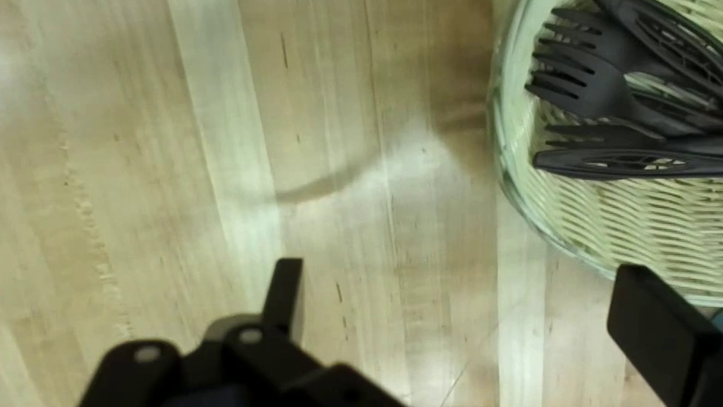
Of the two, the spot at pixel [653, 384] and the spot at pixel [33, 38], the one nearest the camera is the spot at pixel [653, 384].
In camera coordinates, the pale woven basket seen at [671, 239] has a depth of 27.4 cm.
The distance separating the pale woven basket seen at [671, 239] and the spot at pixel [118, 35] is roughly 26.5 cm.
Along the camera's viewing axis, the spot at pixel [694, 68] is 24.5 cm out.
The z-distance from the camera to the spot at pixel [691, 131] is 25.6 cm.
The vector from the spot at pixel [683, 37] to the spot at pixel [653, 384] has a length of 15.9 cm.
